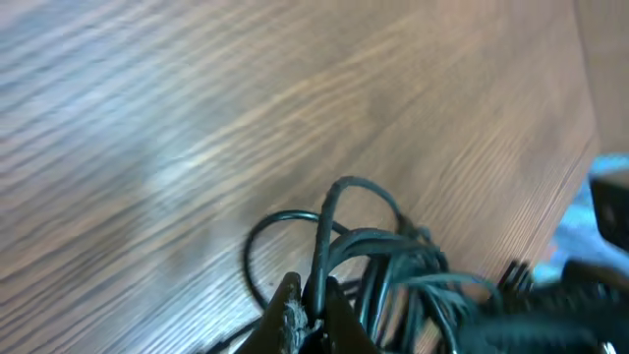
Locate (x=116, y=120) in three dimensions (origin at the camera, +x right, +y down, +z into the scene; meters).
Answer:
(-0.118, -0.034, 0.188)

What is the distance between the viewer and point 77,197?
7.02 inches

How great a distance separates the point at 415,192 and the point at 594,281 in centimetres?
17.6

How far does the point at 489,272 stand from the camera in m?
0.43

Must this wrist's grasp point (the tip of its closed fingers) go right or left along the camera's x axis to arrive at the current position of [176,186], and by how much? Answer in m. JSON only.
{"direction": "left", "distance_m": 0.090}

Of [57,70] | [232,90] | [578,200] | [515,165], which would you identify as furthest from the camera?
[578,200]

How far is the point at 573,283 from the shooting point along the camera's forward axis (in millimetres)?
177

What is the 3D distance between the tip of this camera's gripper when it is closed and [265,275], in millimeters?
159

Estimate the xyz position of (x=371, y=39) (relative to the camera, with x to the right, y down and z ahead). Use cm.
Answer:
(5.3, -12.9, 29.9)

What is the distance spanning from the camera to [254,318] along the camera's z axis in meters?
0.24

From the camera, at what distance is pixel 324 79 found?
0.888 ft

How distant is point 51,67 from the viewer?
0.17 metres

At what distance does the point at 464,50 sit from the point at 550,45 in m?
0.25

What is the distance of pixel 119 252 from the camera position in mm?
190

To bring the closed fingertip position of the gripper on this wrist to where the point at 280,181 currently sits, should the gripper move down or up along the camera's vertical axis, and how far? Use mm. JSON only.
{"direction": "up", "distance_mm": 31}

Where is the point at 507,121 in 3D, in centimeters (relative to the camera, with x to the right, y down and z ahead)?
(26.9, -7.9, 44.3)

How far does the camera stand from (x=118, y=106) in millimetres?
188

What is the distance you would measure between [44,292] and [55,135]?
0.281 feet

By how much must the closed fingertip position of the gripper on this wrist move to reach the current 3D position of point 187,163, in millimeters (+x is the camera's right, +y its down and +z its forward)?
(-84, -43, 116)

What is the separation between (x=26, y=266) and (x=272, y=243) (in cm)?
14.4

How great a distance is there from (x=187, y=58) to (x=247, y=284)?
0.536 feet

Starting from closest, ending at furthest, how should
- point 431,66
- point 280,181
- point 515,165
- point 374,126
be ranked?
point 280,181 → point 374,126 → point 431,66 → point 515,165

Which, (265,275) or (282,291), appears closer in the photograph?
(282,291)

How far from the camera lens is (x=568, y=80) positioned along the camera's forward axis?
0.56m

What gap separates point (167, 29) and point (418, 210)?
28.0cm

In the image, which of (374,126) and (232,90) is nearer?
(232,90)

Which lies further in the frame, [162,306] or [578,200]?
[578,200]
